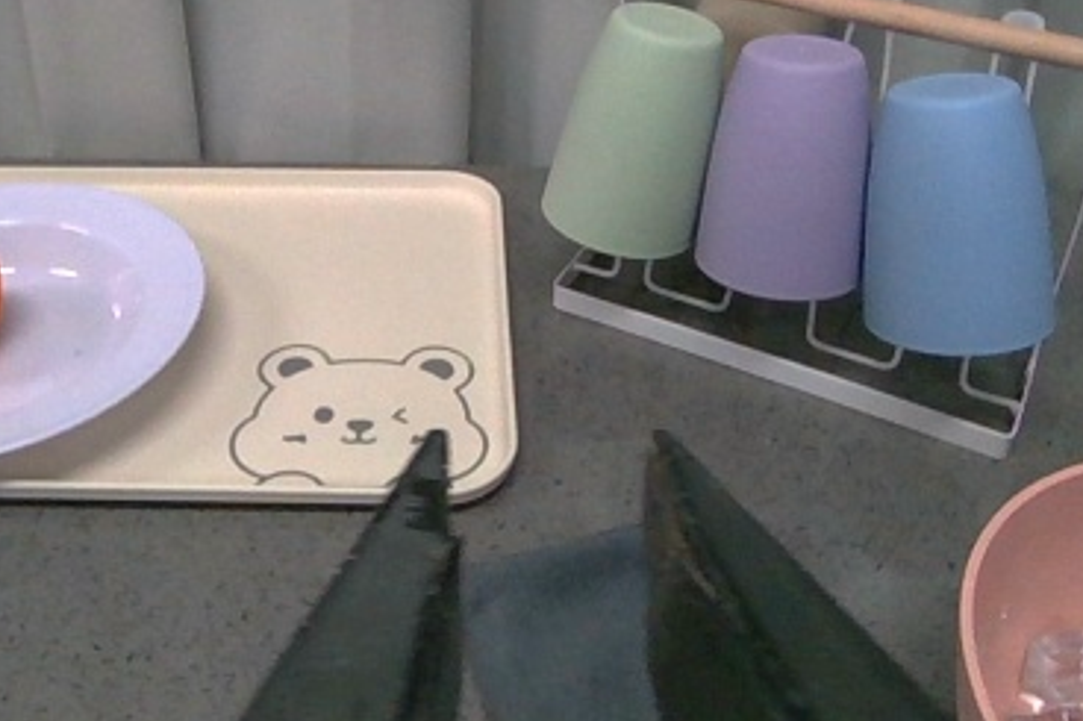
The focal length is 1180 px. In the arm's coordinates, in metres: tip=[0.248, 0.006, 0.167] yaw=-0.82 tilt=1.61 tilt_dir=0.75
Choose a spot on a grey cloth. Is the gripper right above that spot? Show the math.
Grey cloth: pixel (557, 684)
Where the gripper would land: below the picture
Gap right in the picture ≈ 0.034 m
Gap up in the picture ≈ 0.211 m
Picture right, in the arm's axes = (cos(yaw), sin(yaw)) = (cos(-0.82), sin(-0.82)) = (0.682, -0.731)
Picture up, in the arm's axes = (-sin(yaw), cos(yaw)) = (0.731, 0.682)
Move = gap right * picture right + gap up * picture up = 0.034 * (0.682, -0.731) + 0.211 * (0.731, 0.682) = (0.177, 0.119) m
Goal = tip + move = (0.248, 0.006) + (0.177, 0.119) = (0.425, 0.125) m
Length of the move = sqrt(0.177^2 + 0.119^2) = 0.213 m
Lined up (within 0.02 m)? 0.213 >= 0.02, so no
